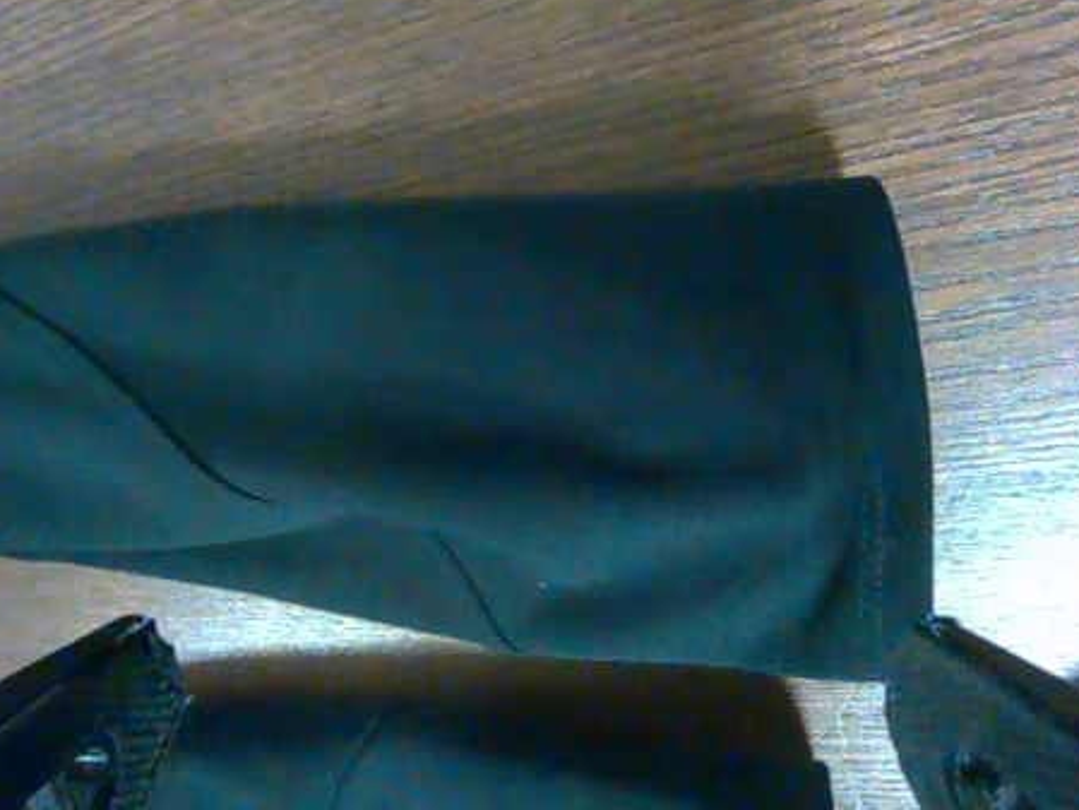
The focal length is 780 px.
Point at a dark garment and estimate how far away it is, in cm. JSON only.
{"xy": [513, 424], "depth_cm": 14.7}
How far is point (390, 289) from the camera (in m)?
0.150
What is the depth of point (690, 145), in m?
0.134
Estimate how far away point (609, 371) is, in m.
0.140
